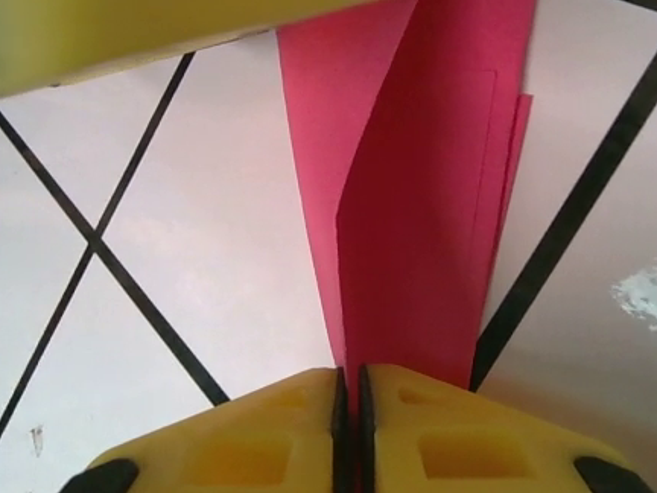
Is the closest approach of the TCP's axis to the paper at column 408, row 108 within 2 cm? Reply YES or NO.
NO
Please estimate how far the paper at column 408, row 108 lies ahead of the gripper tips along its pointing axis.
Approximately 1.2 in.
